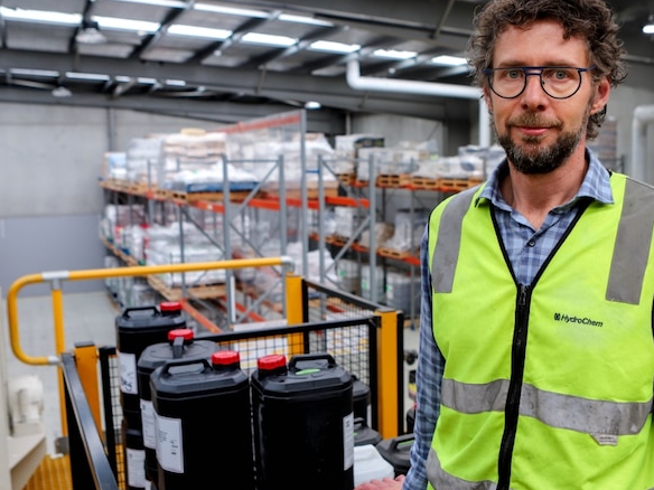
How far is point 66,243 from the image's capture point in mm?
15514

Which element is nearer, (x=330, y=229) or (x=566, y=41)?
(x=566, y=41)

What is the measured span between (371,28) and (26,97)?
983cm

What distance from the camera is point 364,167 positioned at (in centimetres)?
1085

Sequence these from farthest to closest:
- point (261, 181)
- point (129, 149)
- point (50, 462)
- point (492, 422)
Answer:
point (129, 149)
point (261, 181)
point (50, 462)
point (492, 422)

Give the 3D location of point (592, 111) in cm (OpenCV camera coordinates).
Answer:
(57, -29, 143)

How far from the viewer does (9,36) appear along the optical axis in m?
10.4

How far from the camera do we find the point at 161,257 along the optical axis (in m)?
8.96

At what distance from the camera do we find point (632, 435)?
1218 millimetres

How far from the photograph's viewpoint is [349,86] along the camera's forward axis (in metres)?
12.7

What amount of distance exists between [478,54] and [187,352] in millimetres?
1440

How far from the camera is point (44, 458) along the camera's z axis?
3.41 metres

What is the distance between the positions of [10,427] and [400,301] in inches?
346

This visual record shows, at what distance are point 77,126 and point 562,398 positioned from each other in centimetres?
1591

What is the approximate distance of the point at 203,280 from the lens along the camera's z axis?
7.84 m

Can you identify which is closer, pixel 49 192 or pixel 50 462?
pixel 50 462

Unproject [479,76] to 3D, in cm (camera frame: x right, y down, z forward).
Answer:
(35, -38, 153)

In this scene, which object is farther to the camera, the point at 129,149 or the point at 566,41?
the point at 129,149

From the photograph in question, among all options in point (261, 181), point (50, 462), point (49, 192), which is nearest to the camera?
point (50, 462)

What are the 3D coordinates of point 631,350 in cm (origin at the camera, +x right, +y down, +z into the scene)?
(56, 19, 120)

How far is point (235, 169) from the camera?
8.17 metres

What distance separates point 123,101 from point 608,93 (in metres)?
15.5

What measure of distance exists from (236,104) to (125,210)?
16.7ft
